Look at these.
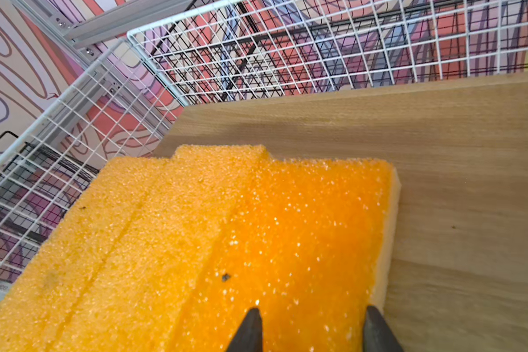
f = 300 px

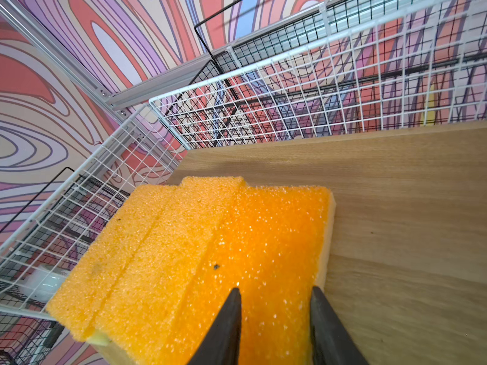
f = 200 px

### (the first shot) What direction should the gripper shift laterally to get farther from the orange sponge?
right

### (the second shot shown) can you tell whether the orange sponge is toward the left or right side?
left

